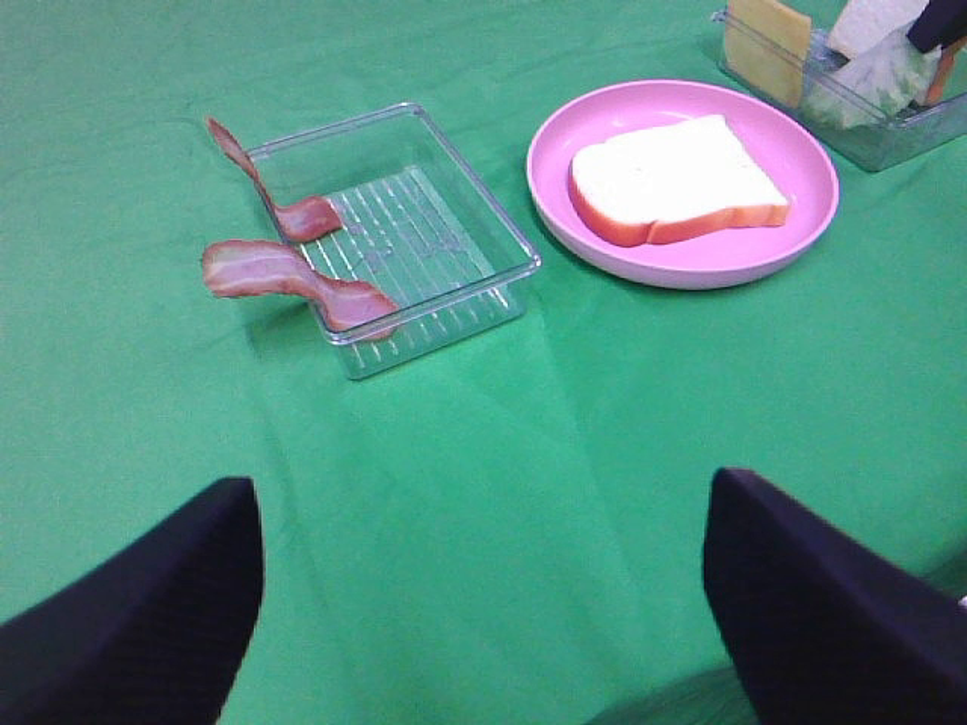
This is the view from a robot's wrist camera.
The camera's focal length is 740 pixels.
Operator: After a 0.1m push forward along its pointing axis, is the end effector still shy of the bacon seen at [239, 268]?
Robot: yes
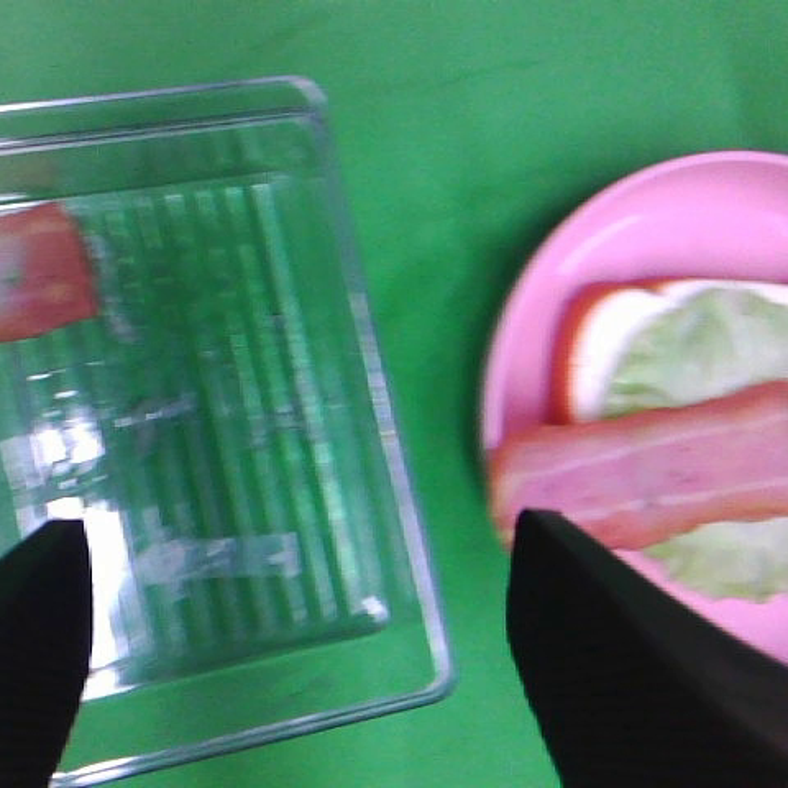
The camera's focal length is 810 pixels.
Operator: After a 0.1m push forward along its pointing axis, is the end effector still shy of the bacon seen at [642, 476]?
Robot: yes
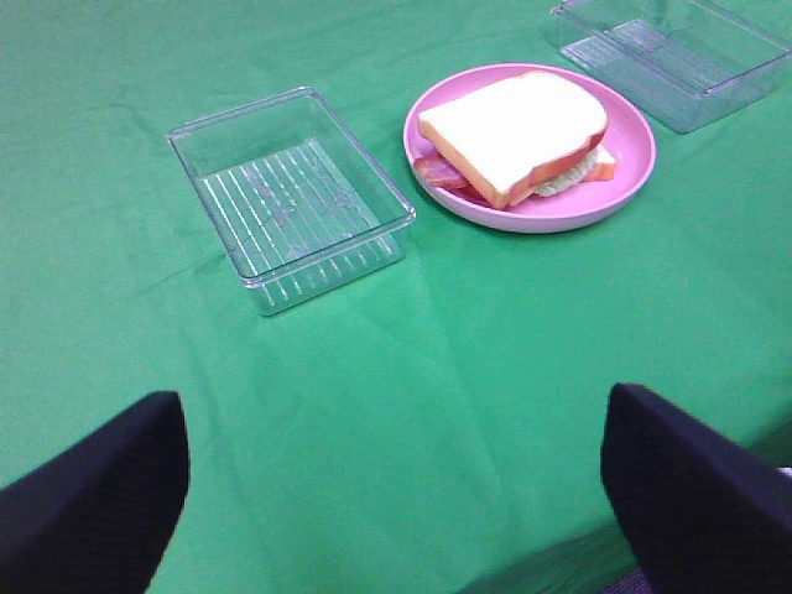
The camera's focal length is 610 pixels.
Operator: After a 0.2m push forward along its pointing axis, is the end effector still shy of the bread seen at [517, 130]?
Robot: yes
